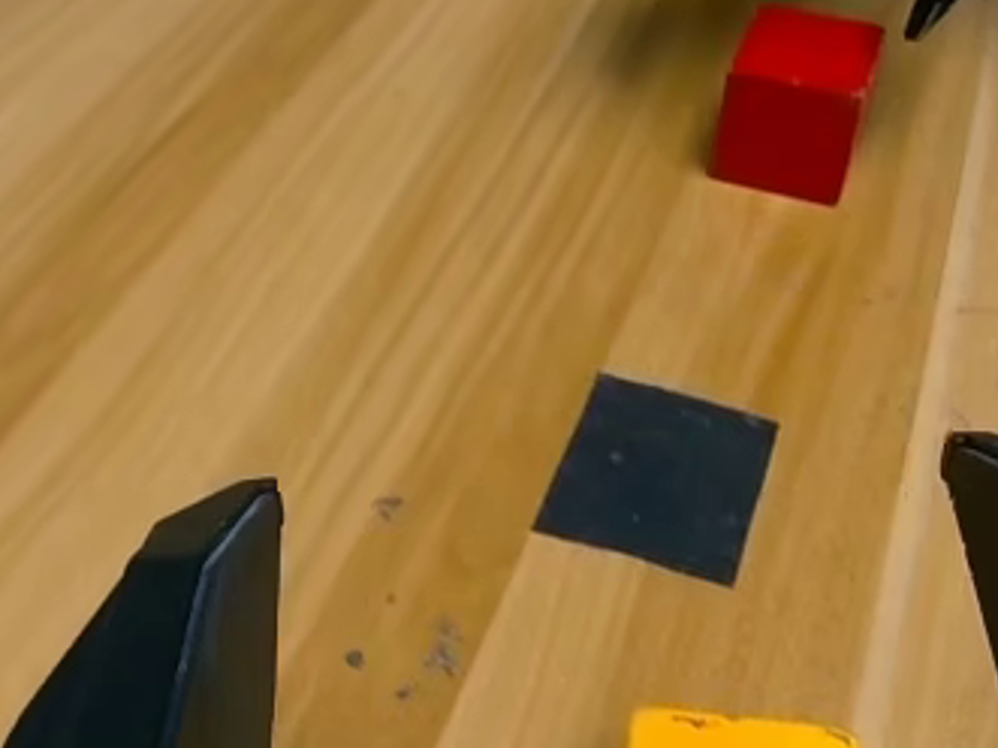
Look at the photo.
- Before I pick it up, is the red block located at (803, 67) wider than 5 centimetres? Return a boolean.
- False
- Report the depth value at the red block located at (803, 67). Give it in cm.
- 34 centimetres
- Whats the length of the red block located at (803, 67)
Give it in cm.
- 5 centimetres
